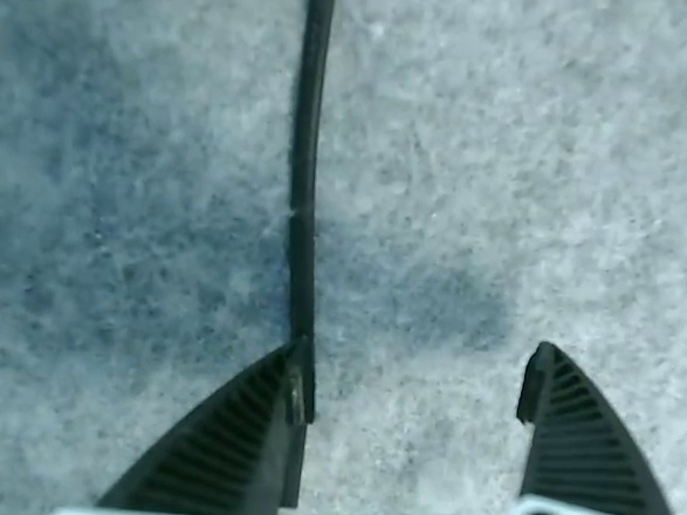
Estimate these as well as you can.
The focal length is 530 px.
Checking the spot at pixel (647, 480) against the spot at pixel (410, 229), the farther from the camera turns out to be the spot at pixel (410, 229).
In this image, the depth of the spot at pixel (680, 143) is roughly 12.6 cm.
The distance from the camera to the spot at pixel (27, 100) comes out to 12.0 cm.
